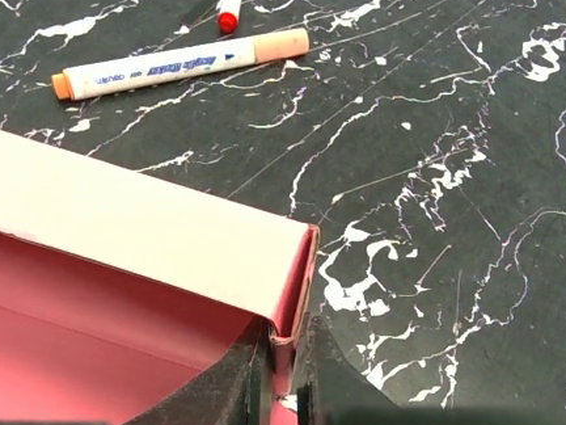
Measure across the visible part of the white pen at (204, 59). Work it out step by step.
Actual span ≈ 12.2 cm
Edge pixels: (53, 87), (308, 41)
Span in the image = √((308 - 53)² + (87 - 41)²) = 259 px
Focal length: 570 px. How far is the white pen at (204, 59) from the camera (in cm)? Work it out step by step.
Depth = focal length × actual span / span in the image = 570 × 12.2 / 259 = 26.8 cm
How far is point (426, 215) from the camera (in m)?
0.242
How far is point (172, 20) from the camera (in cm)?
28.9
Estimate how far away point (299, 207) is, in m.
0.233
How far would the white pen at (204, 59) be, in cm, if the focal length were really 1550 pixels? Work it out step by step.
Depth = focal length × actual span / span in the image = 1550 × 12.2 / 259 = 73.0 cm
